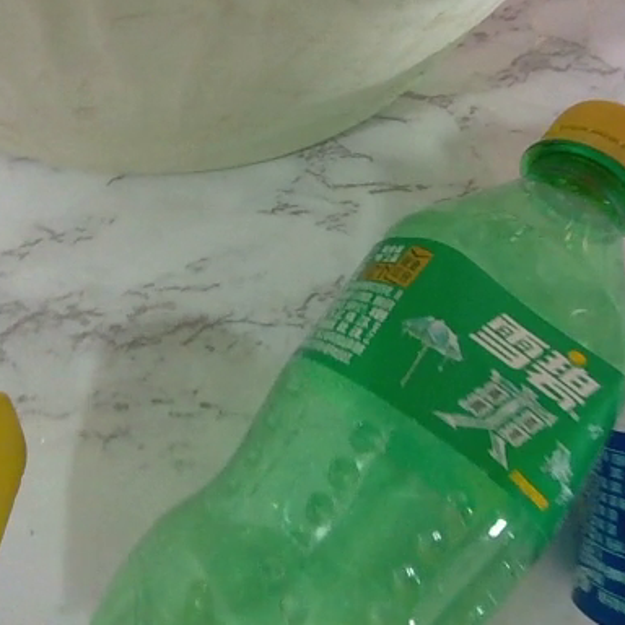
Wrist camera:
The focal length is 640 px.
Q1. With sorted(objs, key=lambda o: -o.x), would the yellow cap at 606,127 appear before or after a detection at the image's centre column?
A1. before

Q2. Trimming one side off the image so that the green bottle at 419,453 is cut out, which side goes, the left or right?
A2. right

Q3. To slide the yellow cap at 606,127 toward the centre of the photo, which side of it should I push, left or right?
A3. right

